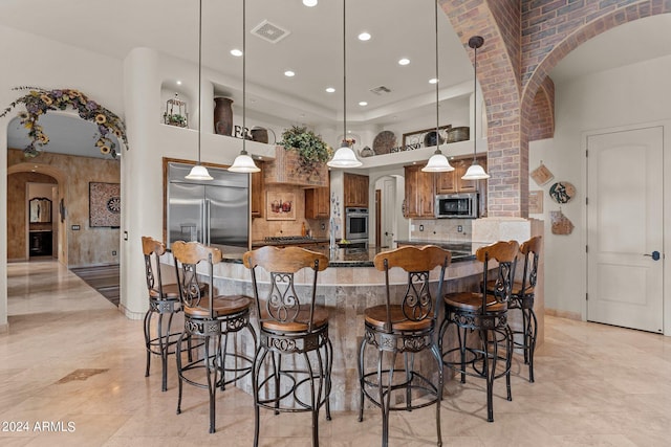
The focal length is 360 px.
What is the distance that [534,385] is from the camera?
9.06 feet

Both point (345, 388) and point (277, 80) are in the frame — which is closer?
point (345, 388)

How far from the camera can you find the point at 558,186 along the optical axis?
468 centimetres

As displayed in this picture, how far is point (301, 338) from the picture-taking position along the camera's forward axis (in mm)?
1949

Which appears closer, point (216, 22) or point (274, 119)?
point (216, 22)

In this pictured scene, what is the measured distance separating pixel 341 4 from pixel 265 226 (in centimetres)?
404

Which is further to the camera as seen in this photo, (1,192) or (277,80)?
(277,80)

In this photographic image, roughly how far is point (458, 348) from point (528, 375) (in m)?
0.70

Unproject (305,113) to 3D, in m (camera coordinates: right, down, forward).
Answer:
(-0.55, -2.02, 6.54)

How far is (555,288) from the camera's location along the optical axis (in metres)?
4.79

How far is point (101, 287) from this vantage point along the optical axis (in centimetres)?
662

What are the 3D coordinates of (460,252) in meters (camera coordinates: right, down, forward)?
(0.98, 0.23, 2.79)

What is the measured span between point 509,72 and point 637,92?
80.8 inches

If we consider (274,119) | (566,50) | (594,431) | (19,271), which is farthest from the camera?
(19,271)

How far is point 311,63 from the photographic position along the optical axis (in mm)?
4785

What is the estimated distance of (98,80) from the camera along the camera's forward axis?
4523mm

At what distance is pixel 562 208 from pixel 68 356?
5.79 metres

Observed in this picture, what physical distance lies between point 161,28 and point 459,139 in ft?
14.0

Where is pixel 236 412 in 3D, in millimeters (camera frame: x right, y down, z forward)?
(-655, 1255, 2359)

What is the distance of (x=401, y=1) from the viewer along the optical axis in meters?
3.42

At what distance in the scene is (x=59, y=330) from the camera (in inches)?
161

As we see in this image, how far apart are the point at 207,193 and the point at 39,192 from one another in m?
11.1

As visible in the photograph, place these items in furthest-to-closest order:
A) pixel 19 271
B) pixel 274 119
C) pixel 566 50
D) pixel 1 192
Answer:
pixel 19 271 → pixel 274 119 → pixel 1 192 → pixel 566 50
